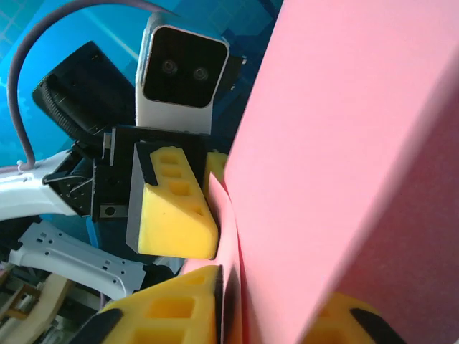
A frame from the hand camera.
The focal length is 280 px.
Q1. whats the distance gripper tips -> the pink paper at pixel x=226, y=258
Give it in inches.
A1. Straight-line range from the fingertips to the pink paper at pixel x=226, y=258: 0.4 inches.

